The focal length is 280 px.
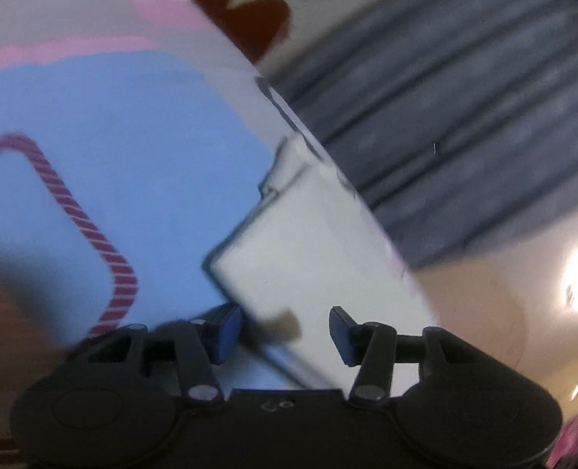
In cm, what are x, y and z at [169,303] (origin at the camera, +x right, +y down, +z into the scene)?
(-5.3, 3.0, 11.4)

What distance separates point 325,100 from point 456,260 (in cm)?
100.3

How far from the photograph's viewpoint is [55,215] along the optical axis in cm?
8.7

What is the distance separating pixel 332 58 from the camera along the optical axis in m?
1.045

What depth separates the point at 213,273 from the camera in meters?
0.144

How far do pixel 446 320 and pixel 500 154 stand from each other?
107.4 centimetres

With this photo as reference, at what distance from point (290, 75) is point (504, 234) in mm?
1297

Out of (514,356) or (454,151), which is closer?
(454,151)

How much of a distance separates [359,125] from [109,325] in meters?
1.245

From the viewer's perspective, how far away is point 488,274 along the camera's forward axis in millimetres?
1355

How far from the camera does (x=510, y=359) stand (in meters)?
1.549

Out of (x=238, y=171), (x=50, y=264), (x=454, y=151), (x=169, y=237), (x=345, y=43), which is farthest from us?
(x=454, y=151)

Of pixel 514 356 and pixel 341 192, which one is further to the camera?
pixel 514 356

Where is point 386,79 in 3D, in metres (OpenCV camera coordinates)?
(0.416, -0.669, 1.023)

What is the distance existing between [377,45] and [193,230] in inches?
47.80

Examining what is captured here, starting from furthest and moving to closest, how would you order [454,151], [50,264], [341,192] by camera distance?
[454,151] → [341,192] → [50,264]

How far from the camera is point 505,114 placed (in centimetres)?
95.0

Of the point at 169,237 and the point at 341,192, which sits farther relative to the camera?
the point at 341,192

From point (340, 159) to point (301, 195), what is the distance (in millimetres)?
1093

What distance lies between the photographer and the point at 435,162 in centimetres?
116.3

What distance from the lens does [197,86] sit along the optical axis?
0.227 m

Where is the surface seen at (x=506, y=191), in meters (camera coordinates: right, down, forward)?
(1.092, -0.231, 1.092)

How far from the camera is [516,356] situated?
1.528 meters
